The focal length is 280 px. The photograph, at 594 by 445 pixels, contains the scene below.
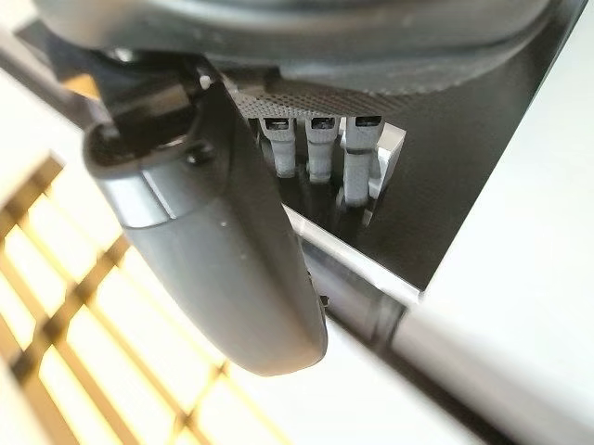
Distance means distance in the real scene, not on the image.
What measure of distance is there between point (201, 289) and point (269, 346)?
0.097 feet

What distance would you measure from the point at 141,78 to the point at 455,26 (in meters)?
0.06

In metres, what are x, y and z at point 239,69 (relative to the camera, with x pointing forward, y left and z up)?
(0.059, 0.012, 0.034)

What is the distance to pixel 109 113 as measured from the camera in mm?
54

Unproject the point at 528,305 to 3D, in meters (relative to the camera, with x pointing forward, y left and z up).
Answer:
(0.221, -0.184, -0.057)

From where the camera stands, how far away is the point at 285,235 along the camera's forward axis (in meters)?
0.08

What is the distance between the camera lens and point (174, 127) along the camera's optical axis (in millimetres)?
54

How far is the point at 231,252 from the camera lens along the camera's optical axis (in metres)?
0.06

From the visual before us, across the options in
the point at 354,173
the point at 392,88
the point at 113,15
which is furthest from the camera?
the point at 354,173

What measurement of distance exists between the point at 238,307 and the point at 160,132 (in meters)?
0.04

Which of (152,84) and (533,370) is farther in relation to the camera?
(533,370)

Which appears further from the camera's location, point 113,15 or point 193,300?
point 193,300

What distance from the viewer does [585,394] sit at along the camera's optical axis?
0.20 m

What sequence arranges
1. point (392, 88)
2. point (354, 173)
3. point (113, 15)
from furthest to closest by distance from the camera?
point (354, 173)
point (392, 88)
point (113, 15)

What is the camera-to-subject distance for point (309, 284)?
0.09 meters

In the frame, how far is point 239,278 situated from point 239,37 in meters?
0.05

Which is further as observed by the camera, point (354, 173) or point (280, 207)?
point (354, 173)

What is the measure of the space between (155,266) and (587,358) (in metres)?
0.30

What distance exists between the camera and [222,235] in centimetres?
6.0

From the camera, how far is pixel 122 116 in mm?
54

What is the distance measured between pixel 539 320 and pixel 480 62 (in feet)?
0.79

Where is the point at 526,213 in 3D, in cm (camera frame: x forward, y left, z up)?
(24.3, -20.0, 1.7)

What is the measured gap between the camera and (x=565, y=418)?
0.20m
